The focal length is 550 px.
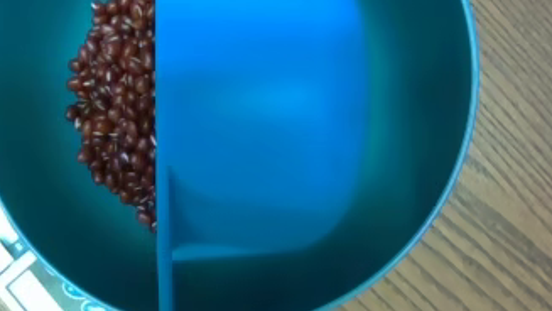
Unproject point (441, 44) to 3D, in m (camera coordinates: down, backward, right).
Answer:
(-0.037, -0.196, 0.054)

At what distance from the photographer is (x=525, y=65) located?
0.293 metres

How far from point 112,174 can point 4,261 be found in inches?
3.36

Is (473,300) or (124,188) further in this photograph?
(473,300)

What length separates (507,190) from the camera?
0.293 meters

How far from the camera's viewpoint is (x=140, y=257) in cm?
21.8

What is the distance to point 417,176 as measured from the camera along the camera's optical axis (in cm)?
20.0

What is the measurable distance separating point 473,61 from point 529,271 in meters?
0.156

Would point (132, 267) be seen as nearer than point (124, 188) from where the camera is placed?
Yes

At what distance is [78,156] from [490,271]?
0.691 feet

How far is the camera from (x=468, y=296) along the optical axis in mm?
292

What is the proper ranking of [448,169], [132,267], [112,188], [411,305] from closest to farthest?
[448,169], [132,267], [112,188], [411,305]

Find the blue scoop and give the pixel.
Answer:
[269,102]

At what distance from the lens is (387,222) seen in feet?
0.659

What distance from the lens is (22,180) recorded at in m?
0.191

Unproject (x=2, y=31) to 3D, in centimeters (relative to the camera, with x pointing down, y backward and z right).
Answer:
(-4.5, -18.8, -9.9)

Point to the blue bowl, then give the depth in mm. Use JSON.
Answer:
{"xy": [421, 83], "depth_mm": 209}

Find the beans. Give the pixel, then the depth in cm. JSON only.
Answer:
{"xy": [112, 102], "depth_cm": 22.5}

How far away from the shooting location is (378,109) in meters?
0.220

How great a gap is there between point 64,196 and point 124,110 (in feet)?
0.142
